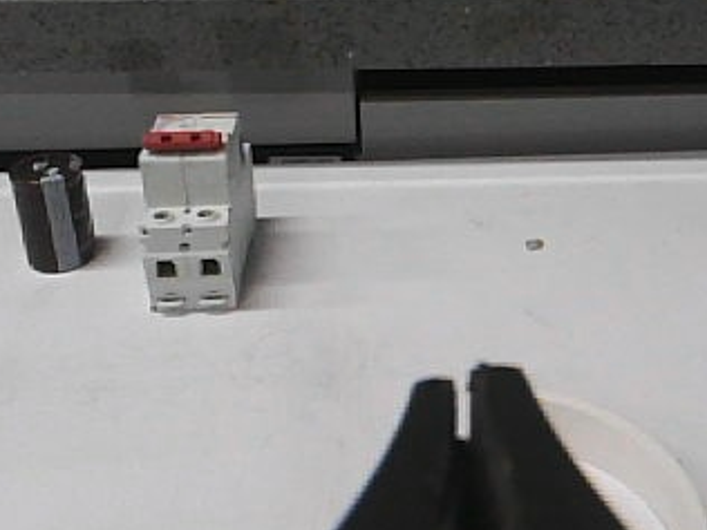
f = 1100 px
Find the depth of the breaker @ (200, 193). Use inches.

Somewhere near 17.9 inches.

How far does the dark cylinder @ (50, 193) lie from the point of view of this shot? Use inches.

Maybe 18.7 inches.

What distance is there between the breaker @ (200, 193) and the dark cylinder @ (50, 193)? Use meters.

Around 0.072 meters.

